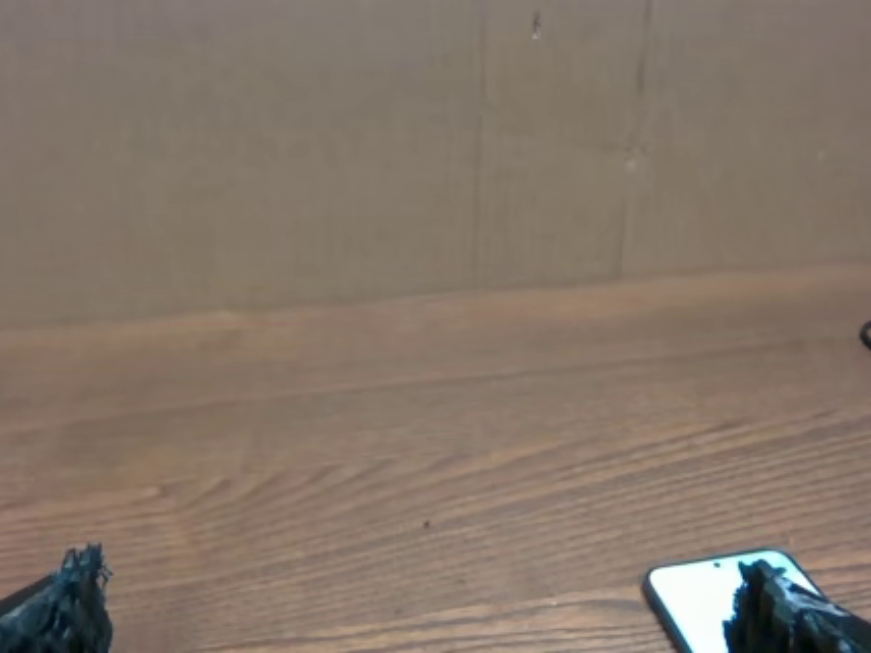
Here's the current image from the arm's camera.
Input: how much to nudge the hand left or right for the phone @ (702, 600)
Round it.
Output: Right: 13 centimetres.
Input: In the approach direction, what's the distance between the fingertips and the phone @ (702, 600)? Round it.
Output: Roughly 15 centimetres.
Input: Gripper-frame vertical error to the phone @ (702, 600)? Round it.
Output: Down: 16 centimetres.
